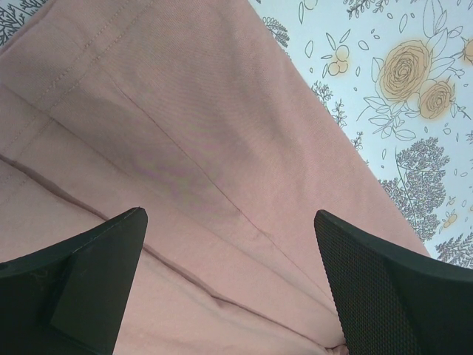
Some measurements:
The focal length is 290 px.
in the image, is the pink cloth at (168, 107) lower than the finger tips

No

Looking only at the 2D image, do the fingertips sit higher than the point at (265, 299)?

Yes

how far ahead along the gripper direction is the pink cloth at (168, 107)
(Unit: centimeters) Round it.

5 cm

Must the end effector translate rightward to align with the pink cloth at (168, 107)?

No

